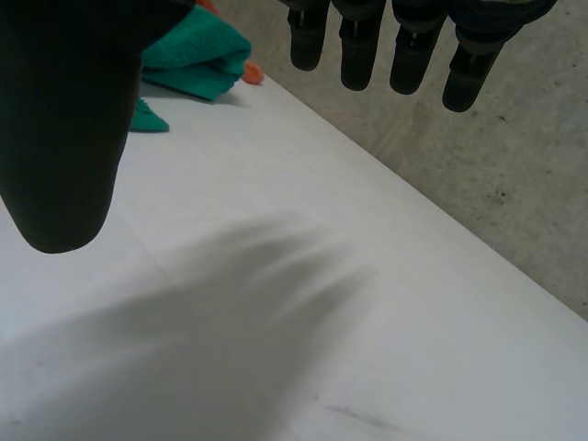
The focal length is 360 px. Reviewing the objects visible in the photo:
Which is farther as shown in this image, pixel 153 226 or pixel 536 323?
pixel 536 323

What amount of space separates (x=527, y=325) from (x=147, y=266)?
0.39 m

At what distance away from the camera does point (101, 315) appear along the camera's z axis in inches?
5.89

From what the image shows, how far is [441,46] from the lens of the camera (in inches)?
22.75

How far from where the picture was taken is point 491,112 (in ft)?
1.81

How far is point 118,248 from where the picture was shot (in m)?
0.18

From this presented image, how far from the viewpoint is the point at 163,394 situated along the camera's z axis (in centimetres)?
13.6

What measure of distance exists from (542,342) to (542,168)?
277 millimetres

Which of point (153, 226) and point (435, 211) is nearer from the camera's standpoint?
point (153, 226)

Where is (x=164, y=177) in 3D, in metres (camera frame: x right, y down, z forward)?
(-0.090, -0.028, 0.258)

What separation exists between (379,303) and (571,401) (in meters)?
0.19

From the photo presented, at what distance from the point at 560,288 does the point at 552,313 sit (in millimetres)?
94

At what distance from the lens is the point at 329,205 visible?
359mm

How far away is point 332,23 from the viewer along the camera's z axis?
2.216 ft

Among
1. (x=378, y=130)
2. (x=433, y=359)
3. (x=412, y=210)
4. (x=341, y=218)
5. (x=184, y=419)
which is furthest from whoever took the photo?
(x=378, y=130)

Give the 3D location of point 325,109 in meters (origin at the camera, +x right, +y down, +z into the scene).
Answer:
(0.068, -0.210, 0.707)

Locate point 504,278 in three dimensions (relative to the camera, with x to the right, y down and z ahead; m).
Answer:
(0.282, 0.081, 0.473)

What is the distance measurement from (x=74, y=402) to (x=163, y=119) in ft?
0.89

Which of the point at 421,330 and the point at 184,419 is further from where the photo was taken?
the point at 421,330

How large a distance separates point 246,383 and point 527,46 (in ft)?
1.96

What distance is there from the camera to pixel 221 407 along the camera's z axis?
143 millimetres

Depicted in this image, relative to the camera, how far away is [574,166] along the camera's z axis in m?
0.50

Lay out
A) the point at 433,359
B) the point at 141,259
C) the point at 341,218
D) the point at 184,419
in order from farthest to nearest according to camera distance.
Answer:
the point at 341,218, the point at 433,359, the point at 141,259, the point at 184,419
